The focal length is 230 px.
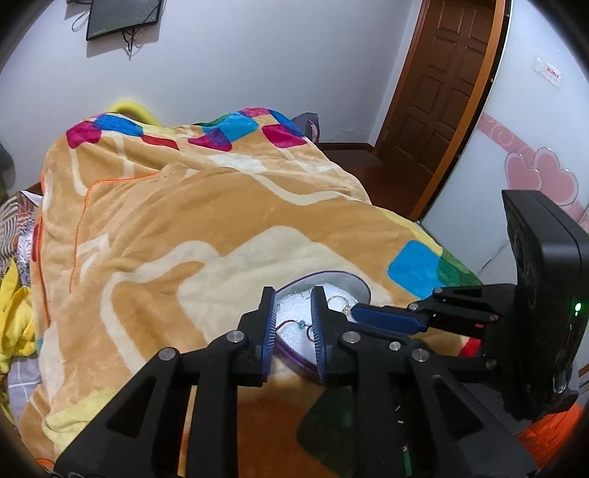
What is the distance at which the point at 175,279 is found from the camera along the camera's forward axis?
0.20 metres

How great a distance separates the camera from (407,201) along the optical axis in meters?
1.59

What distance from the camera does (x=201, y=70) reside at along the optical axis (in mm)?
913

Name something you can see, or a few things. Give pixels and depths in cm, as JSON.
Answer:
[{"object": "brown door", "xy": [441, 81], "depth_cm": 116.0}]

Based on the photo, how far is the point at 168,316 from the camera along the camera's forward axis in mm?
166

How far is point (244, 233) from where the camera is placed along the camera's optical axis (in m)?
0.24

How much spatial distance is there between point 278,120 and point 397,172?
1.59 metres

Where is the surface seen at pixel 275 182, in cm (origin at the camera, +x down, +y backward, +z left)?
(-7.7, -31.5, 2.8)

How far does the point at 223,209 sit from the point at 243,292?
101 mm

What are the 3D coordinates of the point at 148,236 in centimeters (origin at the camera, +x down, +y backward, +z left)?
(0.0, -21.0, 16.0)

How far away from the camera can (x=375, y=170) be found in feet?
6.02

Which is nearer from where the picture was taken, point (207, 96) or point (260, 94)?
point (207, 96)

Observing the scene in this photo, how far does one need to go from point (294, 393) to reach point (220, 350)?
11.5cm

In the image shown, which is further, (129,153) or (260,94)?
(260,94)

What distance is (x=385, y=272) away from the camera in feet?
0.81

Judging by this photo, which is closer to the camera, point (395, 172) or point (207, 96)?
point (207, 96)

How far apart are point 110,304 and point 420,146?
203.2cm

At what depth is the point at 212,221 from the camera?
238mm
